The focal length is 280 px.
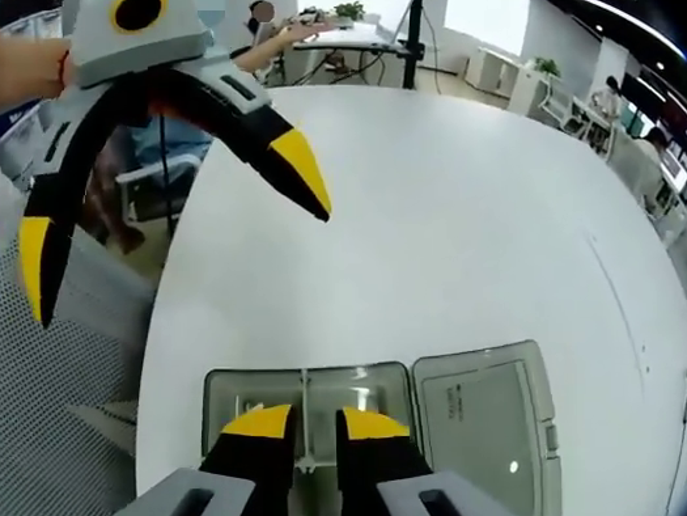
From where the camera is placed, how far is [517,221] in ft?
0.99

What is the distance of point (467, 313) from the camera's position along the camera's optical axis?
0.713 feet

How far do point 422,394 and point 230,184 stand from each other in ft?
0.97

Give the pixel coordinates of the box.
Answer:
(240,398)

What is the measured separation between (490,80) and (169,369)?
4.88 m

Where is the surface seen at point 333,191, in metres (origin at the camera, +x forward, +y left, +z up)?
(0.301, 0.011, 0.074)

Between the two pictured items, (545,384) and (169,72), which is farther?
(545,384)

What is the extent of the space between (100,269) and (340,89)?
57.4 cm

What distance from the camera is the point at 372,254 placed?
0.818 feet

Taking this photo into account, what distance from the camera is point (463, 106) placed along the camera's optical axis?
1.826ft

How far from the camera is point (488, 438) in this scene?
13.4cm

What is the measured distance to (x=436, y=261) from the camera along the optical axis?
0.820ft

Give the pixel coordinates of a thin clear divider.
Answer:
(309, 417)

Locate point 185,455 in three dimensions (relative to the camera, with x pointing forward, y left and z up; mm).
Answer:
(131, 107, -134)

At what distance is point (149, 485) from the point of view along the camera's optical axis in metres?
0.11

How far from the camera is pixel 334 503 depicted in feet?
0.40

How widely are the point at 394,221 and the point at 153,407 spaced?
0.27 metres

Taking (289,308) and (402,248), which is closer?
(289,308)
